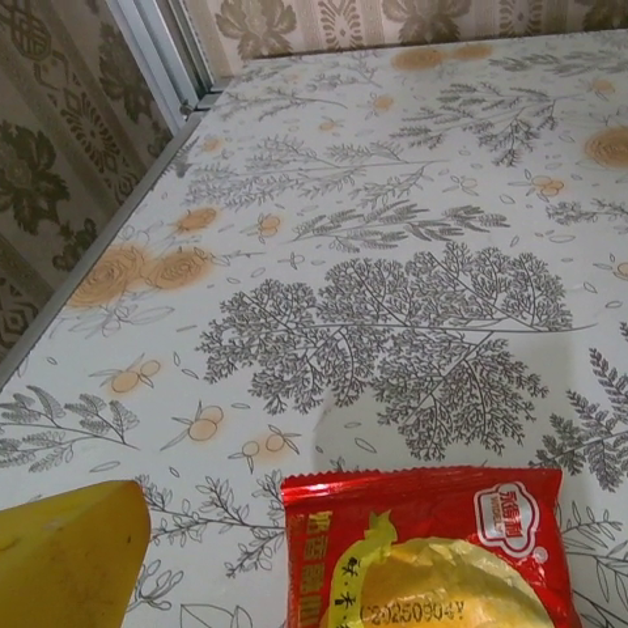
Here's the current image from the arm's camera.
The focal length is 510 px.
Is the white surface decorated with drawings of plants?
Yes, the white surface is decorated with drawings of plants.
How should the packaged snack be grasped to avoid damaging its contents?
Gently, without crushing it.
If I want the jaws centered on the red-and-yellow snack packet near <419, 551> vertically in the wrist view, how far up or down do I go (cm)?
4 cm down
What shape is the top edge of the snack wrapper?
The top edge of the wrapper is serrated in a zigzag shape.
